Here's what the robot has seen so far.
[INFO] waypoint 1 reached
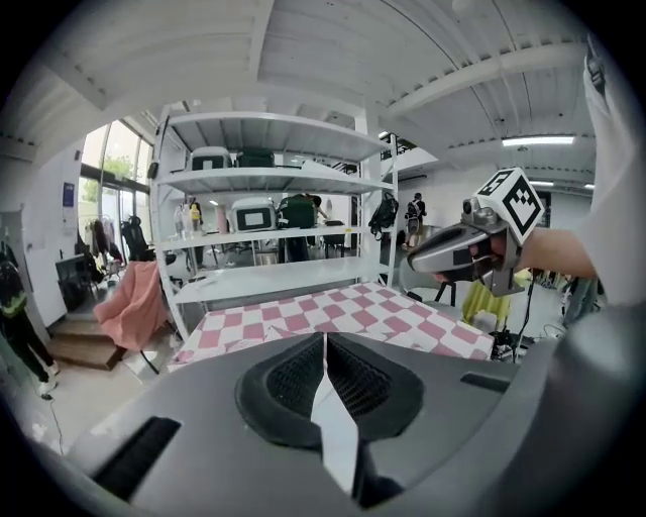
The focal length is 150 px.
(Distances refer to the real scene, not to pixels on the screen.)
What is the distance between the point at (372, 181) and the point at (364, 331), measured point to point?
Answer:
125.3 cm
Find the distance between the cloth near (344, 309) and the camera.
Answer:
54.7 cm
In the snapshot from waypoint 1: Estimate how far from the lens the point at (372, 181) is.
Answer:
124.0 cm
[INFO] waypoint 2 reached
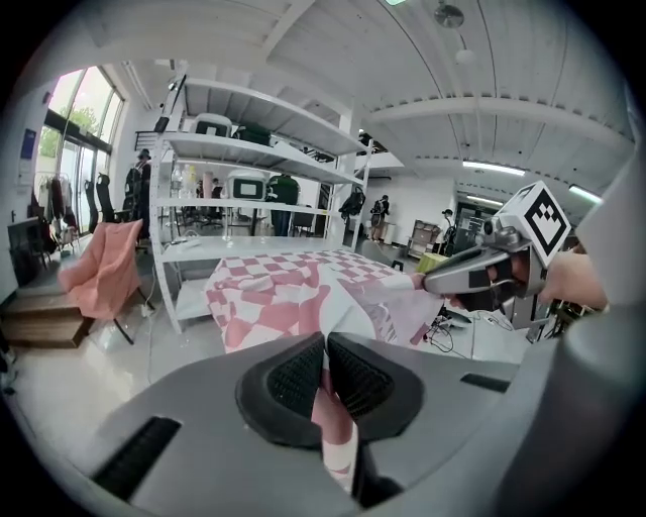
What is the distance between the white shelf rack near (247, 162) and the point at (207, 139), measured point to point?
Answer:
67.5 cm
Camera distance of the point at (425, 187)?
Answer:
402.7 cm
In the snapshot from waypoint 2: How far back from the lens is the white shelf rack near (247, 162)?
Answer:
131.5 cm
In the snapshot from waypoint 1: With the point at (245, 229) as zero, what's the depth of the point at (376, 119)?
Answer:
64.6 cm
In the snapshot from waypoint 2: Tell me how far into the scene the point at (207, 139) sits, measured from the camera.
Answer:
67.7 cm
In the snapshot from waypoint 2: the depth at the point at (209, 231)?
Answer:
322.4 cm
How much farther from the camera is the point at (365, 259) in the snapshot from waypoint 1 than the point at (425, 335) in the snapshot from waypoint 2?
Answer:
61.8 cm
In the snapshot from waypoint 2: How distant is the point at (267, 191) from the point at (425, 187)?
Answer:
489.1 cm
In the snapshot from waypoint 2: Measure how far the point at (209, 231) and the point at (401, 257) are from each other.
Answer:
525.5 cm
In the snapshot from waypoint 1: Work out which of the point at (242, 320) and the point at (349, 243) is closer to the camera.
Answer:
the point at (242, 320)
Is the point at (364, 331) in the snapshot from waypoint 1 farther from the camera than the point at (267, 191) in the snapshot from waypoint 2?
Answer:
nope
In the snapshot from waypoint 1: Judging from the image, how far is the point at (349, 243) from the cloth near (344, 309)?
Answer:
366.4 cm
